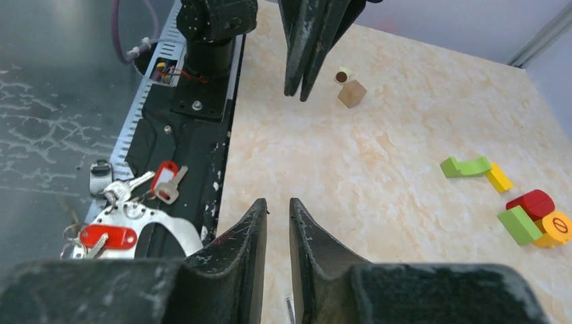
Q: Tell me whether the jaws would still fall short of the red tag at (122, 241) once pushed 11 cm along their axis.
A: nope
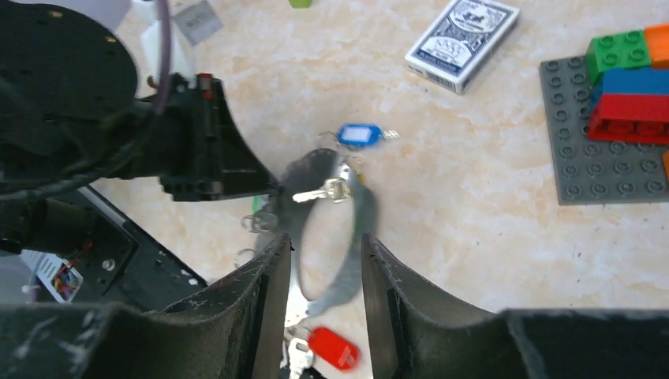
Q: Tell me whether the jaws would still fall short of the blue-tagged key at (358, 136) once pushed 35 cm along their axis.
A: nope
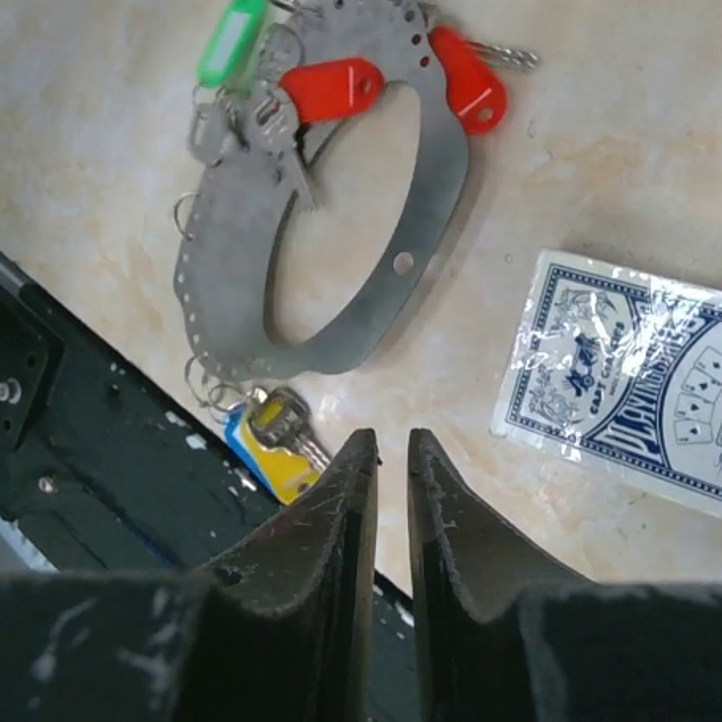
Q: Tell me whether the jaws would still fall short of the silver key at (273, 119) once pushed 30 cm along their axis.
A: nope
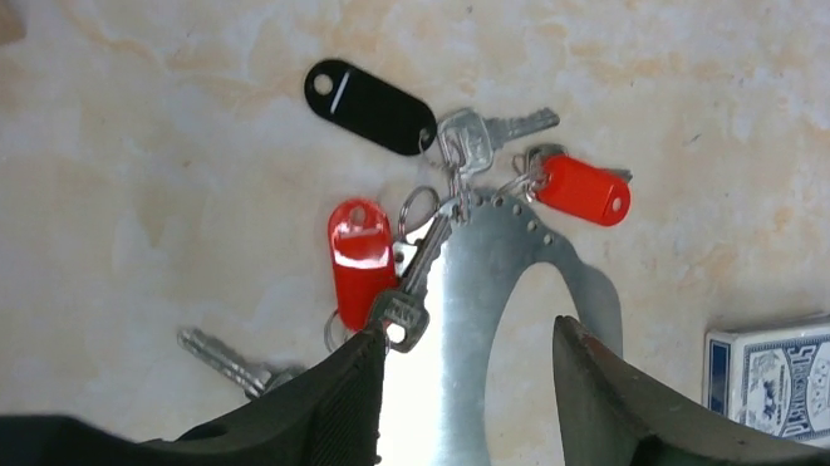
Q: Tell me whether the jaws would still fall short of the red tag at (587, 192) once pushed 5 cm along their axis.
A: yep
